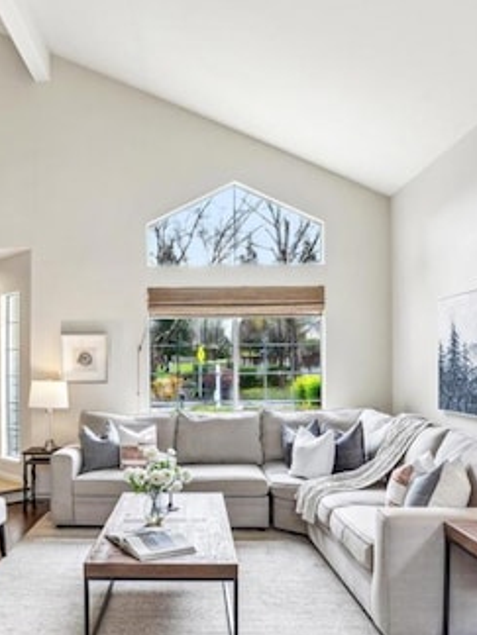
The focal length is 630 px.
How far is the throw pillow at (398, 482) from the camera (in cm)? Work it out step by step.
Edges: (406, 463), (389, 506)
Real size ≈ 25.0 cm
Size in pixels = sqrt((406 - 389)^2 + (506 - 463)^2) = 46 px
Distance = focal length * real size / size in pixels = 630 * 25.0 / 46 = 342.4 cm
